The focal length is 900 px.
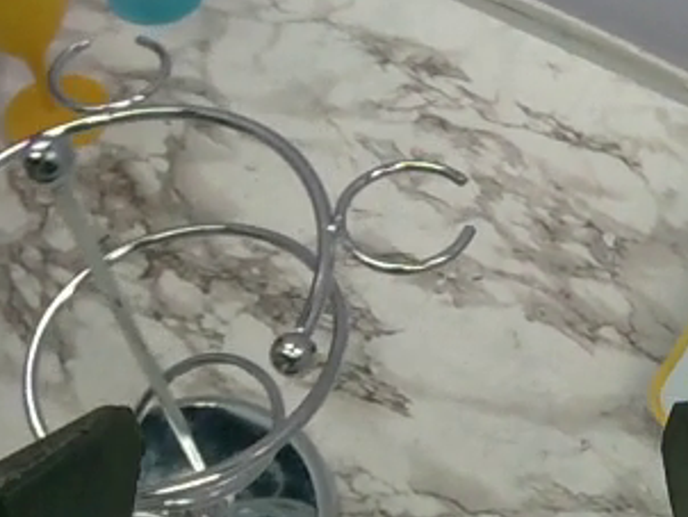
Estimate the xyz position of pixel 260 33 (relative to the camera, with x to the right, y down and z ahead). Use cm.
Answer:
(-6.2, -17.3, 71.2)

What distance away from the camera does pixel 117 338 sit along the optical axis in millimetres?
560

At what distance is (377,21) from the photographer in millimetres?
716

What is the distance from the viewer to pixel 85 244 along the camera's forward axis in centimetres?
26.3

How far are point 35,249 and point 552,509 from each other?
0.364 meters

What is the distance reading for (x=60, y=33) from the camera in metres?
0.718

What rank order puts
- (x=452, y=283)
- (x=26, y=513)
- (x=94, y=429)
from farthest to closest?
(x=452, y=283) → (x=94, y=429) → (x=26, y=513)

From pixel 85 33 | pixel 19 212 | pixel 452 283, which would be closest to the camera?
pixel 452 283

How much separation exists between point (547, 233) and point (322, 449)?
0.691 ft

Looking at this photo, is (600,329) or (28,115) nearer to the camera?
(600,329)

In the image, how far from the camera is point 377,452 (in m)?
0.509

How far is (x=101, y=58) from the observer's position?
2.300 ft

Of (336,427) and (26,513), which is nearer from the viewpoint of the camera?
(26,513)

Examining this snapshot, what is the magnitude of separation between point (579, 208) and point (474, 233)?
0.076 meters

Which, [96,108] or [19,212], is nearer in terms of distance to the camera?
[19,212]

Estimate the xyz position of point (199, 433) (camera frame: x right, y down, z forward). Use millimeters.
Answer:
(-78, 96, 496)

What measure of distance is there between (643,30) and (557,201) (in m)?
0.184

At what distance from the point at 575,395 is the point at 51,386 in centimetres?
30.9

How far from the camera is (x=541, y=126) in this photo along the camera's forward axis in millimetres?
646

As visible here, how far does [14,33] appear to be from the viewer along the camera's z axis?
57.3 cm

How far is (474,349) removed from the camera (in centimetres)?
54.3

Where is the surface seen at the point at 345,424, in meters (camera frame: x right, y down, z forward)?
(0.001, 0.097, 0.519)

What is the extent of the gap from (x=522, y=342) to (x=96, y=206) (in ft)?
0.972
